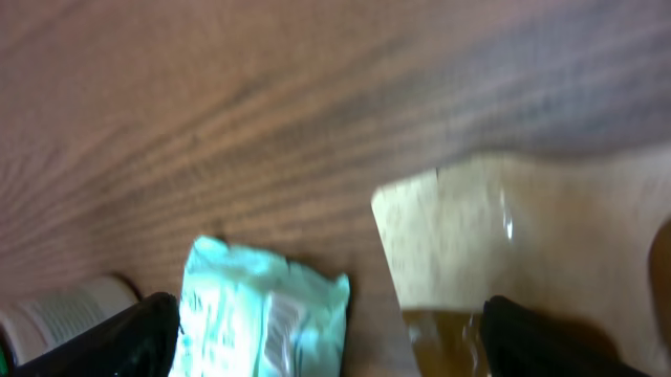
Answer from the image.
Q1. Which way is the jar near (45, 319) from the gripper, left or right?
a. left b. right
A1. a.

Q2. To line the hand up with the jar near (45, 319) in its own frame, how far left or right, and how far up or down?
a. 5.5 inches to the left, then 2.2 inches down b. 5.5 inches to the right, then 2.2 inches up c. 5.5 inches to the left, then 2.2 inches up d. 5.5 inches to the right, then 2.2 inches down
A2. a.

